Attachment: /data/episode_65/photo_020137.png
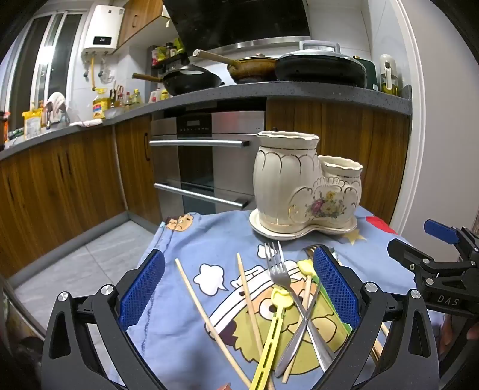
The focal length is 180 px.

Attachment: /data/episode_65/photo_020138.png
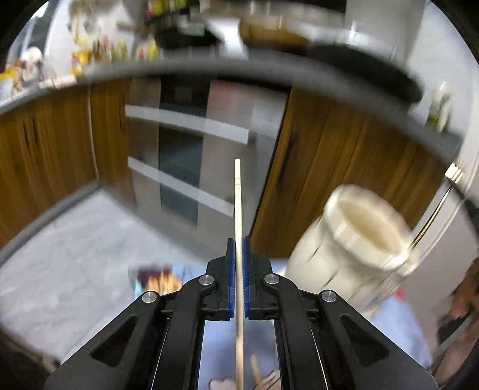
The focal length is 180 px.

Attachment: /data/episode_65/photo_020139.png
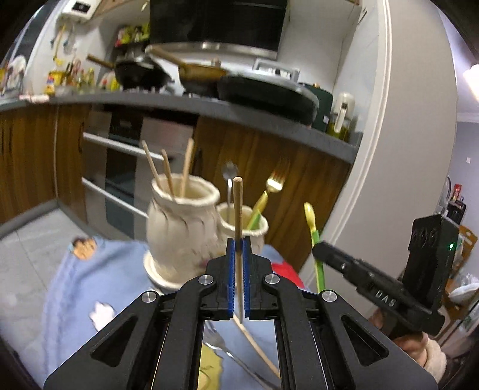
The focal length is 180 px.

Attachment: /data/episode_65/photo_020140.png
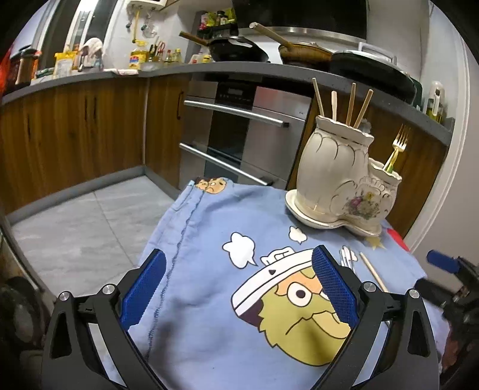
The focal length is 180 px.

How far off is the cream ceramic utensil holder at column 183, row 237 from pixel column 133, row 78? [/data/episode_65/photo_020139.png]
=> 97.6 cm
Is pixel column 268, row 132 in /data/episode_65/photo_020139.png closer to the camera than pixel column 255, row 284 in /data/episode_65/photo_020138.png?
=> No
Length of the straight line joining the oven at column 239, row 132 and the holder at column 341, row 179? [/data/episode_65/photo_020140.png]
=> 52.6 cm
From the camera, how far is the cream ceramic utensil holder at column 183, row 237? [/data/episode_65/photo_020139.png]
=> 19.8 cm
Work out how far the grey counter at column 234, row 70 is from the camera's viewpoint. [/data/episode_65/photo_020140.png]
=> 54.8 cm
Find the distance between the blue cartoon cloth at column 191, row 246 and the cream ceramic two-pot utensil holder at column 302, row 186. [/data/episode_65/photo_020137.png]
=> 16.7 cm
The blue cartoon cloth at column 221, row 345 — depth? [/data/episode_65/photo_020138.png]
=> 14.6 cm
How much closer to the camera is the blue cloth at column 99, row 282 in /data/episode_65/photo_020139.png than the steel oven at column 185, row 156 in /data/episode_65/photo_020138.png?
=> 35.9 cm
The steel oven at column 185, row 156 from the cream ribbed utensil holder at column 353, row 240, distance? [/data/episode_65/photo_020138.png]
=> 53.1 cm
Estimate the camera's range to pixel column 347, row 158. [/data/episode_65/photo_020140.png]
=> 18.5 cm
